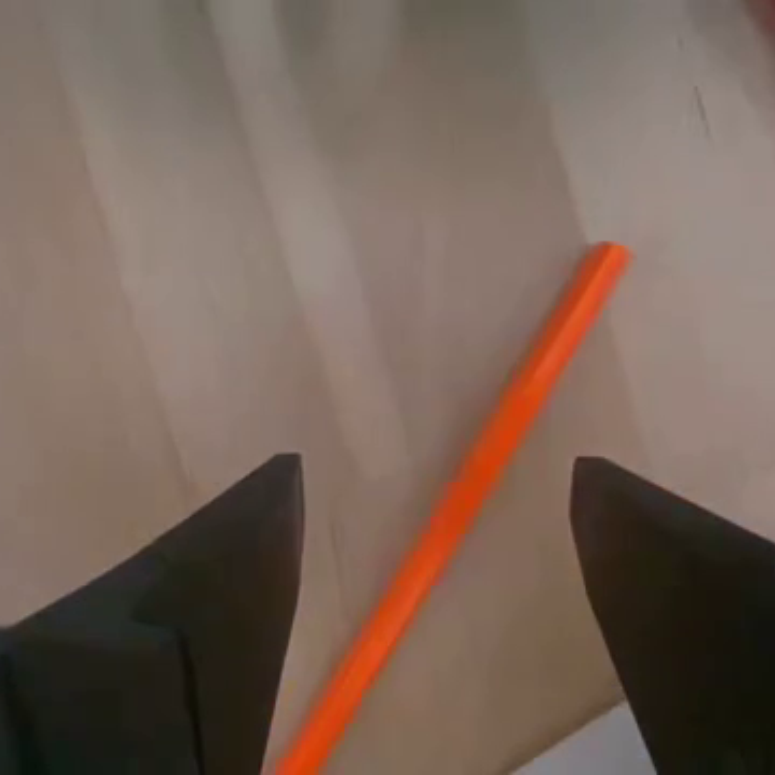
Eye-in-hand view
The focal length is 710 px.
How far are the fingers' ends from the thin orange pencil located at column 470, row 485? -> About 38 millimetres.
